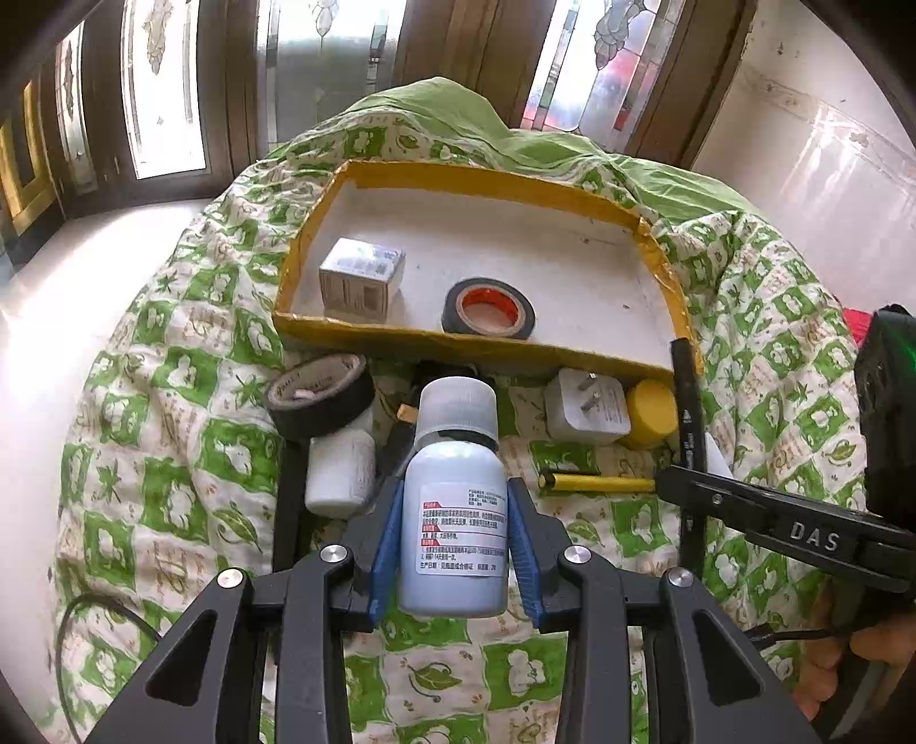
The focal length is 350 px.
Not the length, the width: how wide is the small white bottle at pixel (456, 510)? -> Just about 1.2 inches.
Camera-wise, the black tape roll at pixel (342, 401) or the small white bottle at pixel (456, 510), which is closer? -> The small white bottle, I think.
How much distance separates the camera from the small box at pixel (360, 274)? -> About 7.7 inches.
